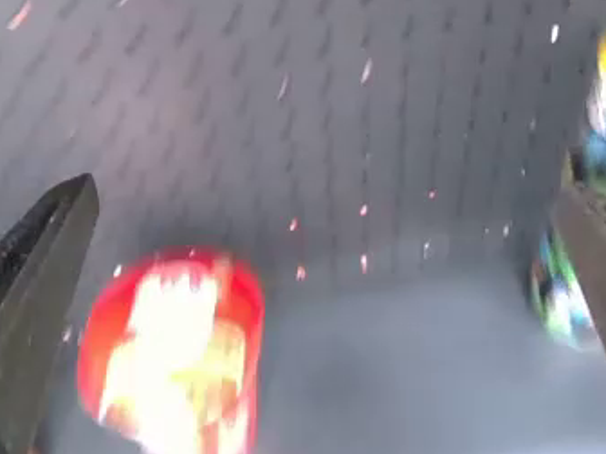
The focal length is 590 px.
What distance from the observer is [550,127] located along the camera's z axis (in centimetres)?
42.7

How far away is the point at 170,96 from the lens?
14.16 inches

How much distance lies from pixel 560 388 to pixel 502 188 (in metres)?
0.151

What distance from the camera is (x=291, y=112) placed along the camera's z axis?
38.2cm

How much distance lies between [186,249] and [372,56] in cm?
19.6

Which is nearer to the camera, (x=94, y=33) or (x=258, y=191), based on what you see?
(x=94, y=33)

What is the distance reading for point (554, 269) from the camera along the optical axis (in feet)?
1.359

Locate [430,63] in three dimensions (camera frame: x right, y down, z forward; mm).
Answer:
(80, -103, 375)

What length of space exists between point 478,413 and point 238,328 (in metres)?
0.169

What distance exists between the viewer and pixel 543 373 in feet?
1.338

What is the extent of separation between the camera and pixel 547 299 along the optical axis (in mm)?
426

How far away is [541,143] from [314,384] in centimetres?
23.9

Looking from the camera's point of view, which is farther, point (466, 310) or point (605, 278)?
point (466, 310)

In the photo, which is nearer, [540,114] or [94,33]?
[94,33]

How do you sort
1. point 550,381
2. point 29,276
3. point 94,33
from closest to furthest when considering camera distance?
point 29,276 → point 94,33 → point 550,381

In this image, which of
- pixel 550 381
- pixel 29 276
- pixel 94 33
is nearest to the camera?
pixel 29 276

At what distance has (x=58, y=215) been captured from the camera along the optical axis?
0.355ft

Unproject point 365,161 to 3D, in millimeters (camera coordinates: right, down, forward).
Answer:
(43, -46, 417)

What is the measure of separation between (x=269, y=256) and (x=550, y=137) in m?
0.225

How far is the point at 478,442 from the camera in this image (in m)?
0.375

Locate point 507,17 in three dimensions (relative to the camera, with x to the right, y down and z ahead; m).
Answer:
(0.124, -0.128, 0.363)

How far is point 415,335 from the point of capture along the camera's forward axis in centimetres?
43.1

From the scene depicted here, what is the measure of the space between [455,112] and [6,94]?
286mm
